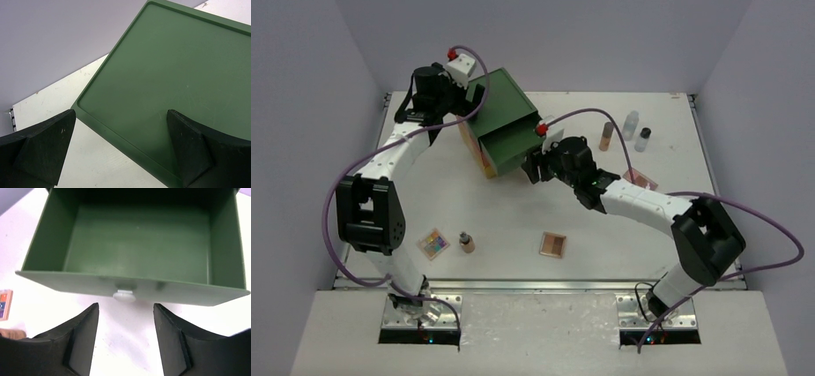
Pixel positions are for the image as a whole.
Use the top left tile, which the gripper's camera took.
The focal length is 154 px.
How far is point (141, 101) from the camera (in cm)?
16.4
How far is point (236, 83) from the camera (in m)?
0.149
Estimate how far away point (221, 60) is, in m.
0.159
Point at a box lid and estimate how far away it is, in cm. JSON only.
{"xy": [168, 78], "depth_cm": 16.6}
